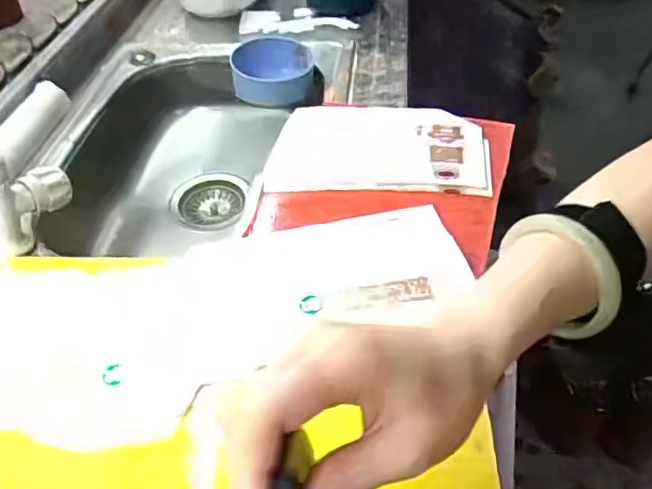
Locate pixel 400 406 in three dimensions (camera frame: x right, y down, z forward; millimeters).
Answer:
(30, 65, 230)

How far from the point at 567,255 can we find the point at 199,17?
2.613ft

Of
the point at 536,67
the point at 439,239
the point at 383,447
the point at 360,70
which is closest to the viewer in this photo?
the point at 383,447

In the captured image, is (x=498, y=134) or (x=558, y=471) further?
(x=558, y=471)

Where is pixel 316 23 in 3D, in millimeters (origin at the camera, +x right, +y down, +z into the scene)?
(-14, -336, 865)

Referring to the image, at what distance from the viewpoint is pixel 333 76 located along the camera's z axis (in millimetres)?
757

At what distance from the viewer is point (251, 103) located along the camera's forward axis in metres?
0.762

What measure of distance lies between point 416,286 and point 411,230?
0.073 metres

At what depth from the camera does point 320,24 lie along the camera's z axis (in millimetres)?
861

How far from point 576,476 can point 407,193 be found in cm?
72.9

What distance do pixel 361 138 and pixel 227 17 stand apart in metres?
0.436

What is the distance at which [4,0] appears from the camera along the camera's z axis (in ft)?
2.745

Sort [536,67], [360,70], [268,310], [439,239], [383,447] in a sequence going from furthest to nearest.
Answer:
[536,67] → [360,70] → [439,239] → [268,310] → [383,447]

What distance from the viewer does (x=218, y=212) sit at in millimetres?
703

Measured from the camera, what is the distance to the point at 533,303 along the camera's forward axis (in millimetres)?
296

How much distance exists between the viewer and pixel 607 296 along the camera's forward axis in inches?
12.39

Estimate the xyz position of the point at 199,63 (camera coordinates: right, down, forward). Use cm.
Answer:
(-18.4, -26.3, 82.4)

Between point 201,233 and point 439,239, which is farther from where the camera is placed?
point 201,233

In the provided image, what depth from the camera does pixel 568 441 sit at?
3.361 feet

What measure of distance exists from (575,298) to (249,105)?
1.829 ft

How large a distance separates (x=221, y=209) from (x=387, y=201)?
0.814 feet

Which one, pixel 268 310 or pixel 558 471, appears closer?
pixel 268 310

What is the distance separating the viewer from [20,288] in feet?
1.588
